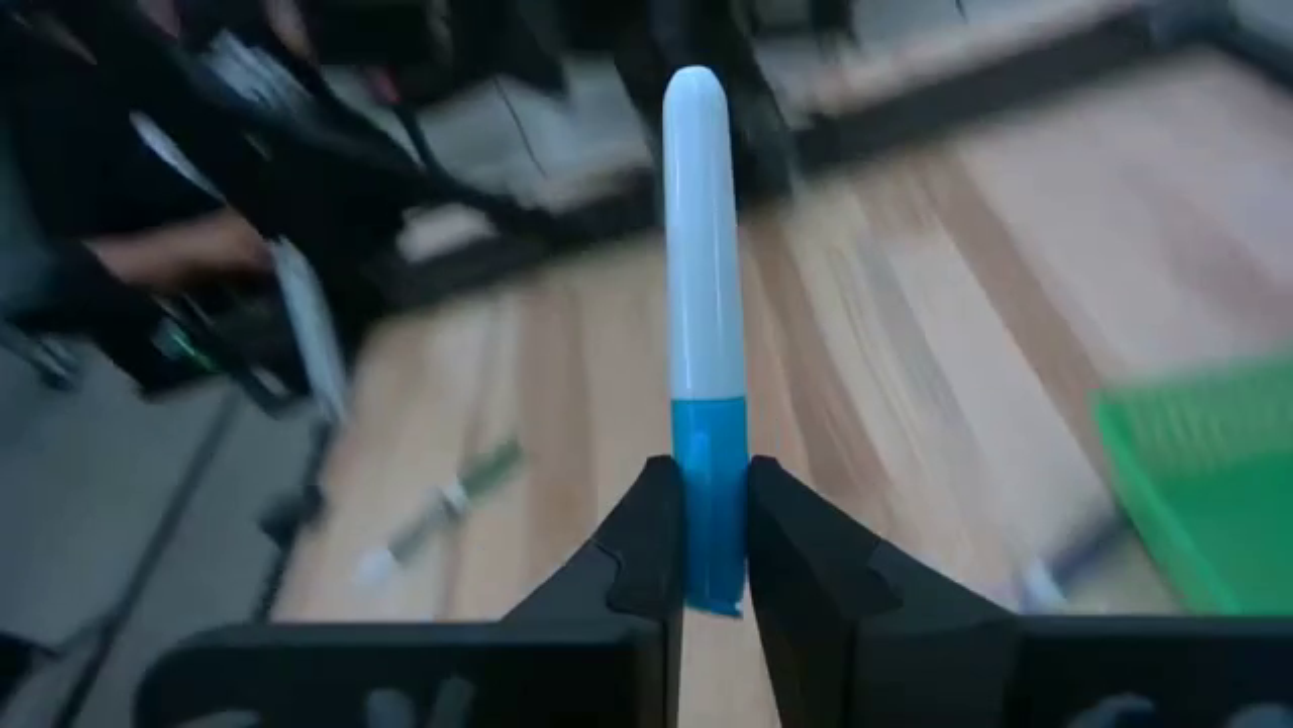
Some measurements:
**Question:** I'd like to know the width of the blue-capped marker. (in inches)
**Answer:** The blue-capped marker is roughly 0.4 inches across.

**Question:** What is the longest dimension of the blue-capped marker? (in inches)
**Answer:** From one end to the other, the blue-capped marker is roughly 3.4 inches.

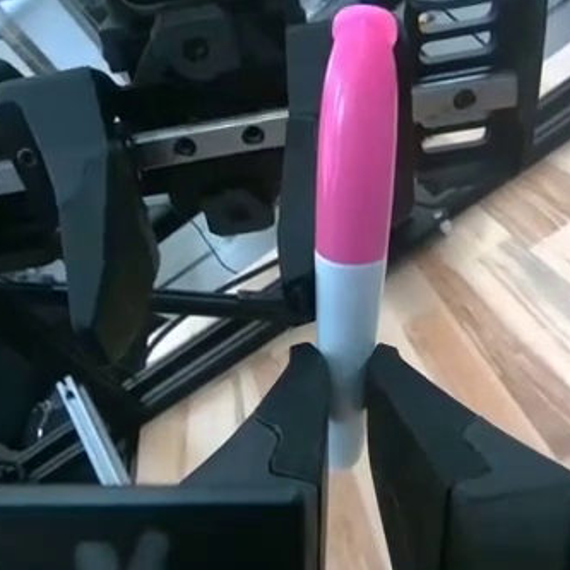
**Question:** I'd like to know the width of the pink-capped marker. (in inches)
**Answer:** The pink-capped marker is roughly 0.4 inches across.

